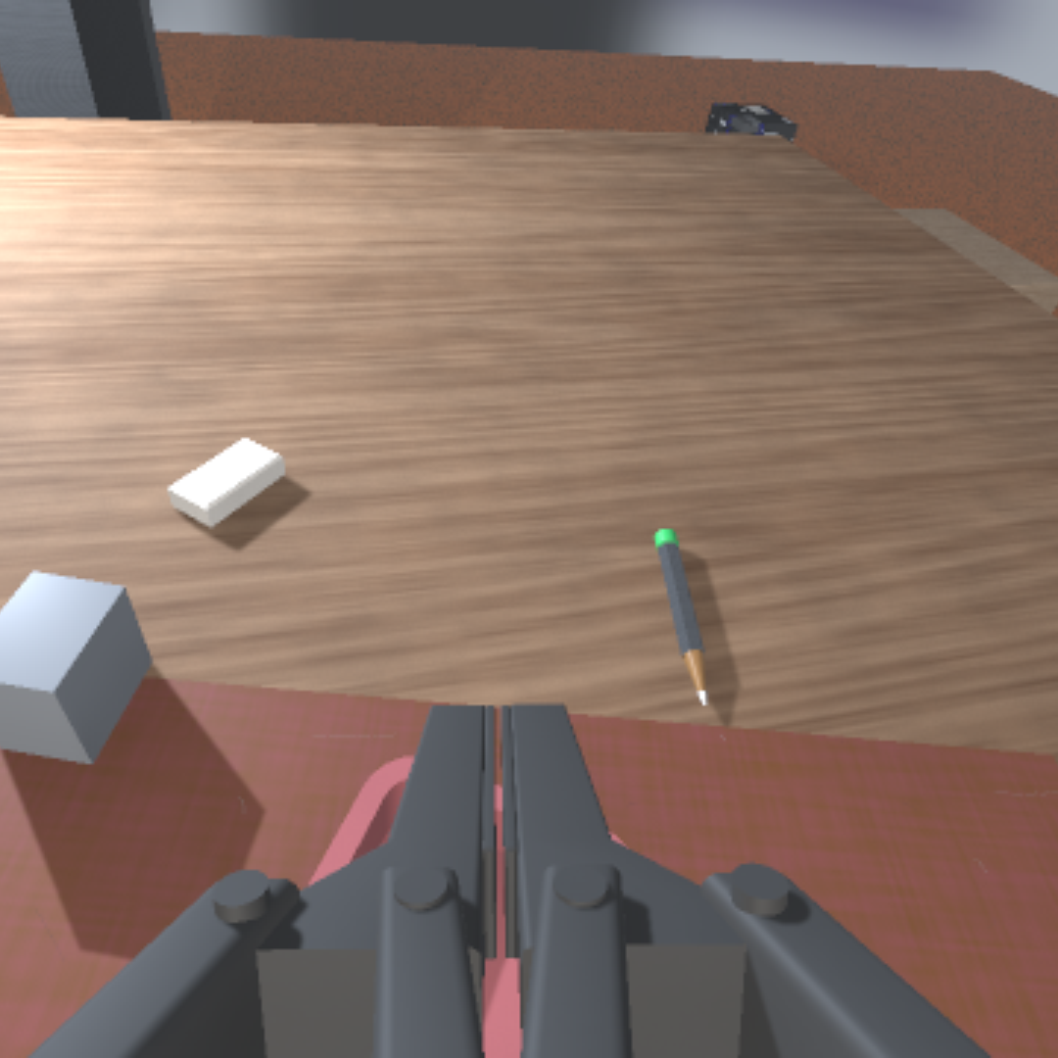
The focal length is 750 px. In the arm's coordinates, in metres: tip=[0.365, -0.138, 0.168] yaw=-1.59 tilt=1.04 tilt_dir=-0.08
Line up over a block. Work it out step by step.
Block: at (57, 668)
Where the gripper would land, going straight down: (452, 1020)
Error right in the picture ≈ -0.120 m
Error up in the picture ≈ 0.078 m
Picture right, in the arm's axes = (cos(yaw), sin(yaw)) = (cos(-1.59), sin(-1.59)) = (-0.019, -1.000)
Picture up, in the arm's axes = (-sin(yaw), cos(yaw)) = (1.000, -0.019)
Move = error right · picture right + error up · picture up = -0.120 · (-0.019, -1.000) + 0.078 · (1.000, -0.019) = (0.080, 0.119) m
New position = tip + move = (0.365, -0.138) + (0.080, 0.119) = (0.445, -0.019) m
Distance to move = √(0.080² + 0.119²) = 0.143 m
Lined up already (within 0.02 m)? 0.143 ≥ 0.02, so no
